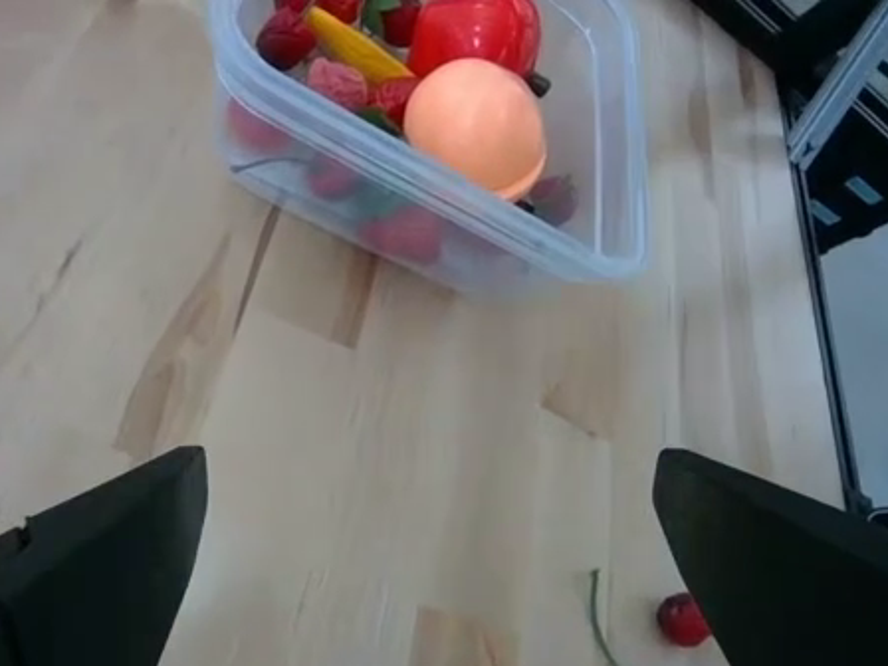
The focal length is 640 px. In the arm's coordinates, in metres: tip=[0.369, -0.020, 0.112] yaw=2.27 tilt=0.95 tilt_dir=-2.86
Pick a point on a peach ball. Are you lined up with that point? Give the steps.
Peach ball: pixel (474, 121)
Spot straight below the gripper: (236, 572)
Offset right in the picture ≈ 0.045 m
Offset up in the picture ≈ 0.142 m
Picture right, in the arm's axes = (cos(yaw), sin(yaw)) = (cos(2.27), sin(2.27)) = (-0.644, 0.765)
Picture up, in the arm's axes = (-sin(yaw), cos(yaw)) = (-0.765, -0.644)
Move = offset right * picture right + offset up * picture up = 0.045 * (-0.644, 0.765) + 0.142 * (-0.765, -0.644) = (-0.138, -0.057) m
Goal = tip + move = (0.369, -0.020) + (-0.138, -0.057) = (0.231, -0.077) m
Distance to move = sqrt((-0.138)^2 + (-0.057)^2) = 0.149 m
Lined up (within 0.02 m)? 0.149 >= 0.02, so no
